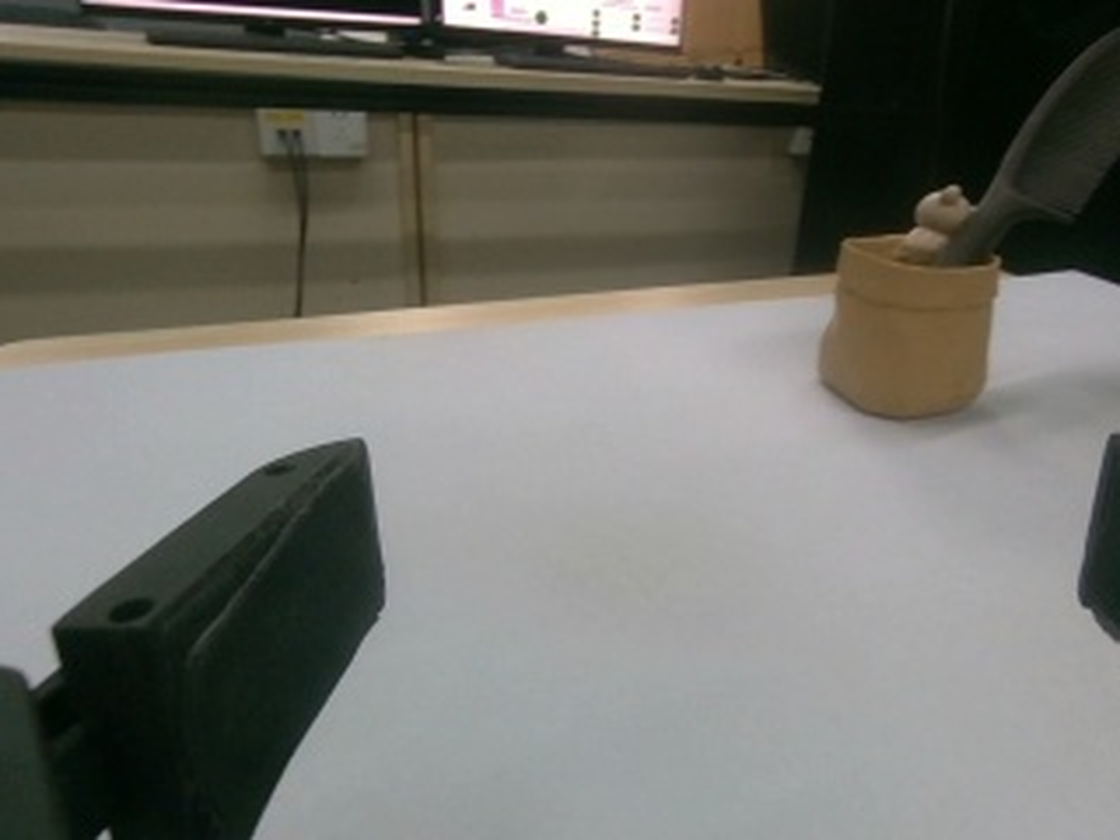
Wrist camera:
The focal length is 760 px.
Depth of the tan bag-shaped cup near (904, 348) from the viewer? The depth is 14.1 inches.
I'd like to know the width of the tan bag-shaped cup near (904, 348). I'd put it at 2.9 inches.
